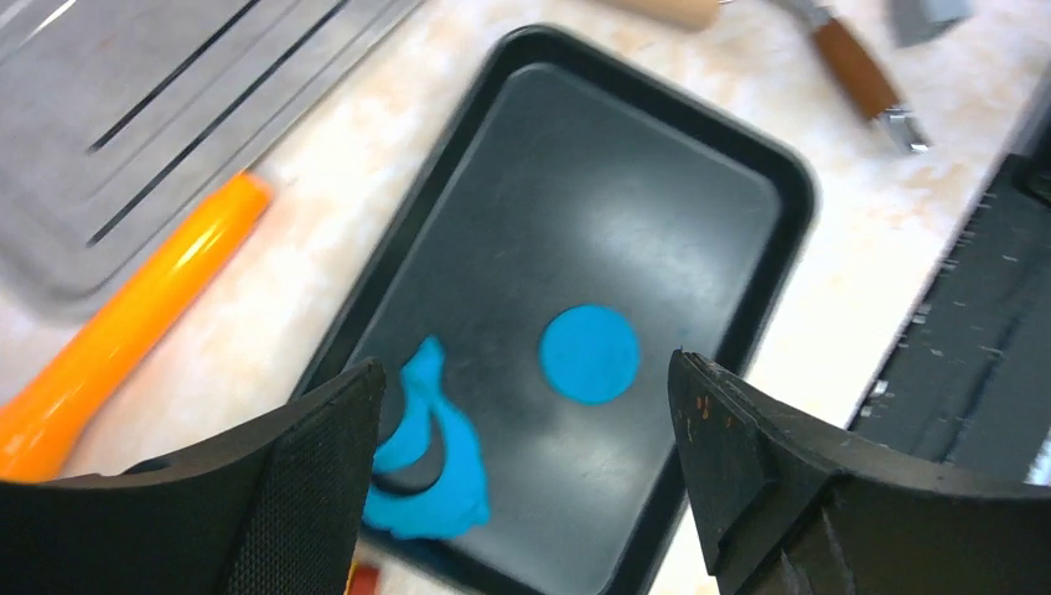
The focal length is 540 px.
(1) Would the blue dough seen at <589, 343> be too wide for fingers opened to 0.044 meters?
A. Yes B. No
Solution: A
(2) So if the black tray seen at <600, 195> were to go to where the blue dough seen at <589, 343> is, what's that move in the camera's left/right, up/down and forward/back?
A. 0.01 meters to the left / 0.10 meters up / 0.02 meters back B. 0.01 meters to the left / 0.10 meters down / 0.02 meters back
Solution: B
